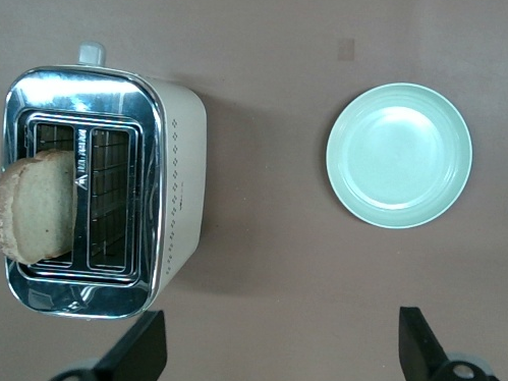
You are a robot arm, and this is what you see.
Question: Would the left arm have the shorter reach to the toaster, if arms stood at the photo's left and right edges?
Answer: yes

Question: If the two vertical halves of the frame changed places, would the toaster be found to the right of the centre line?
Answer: yes

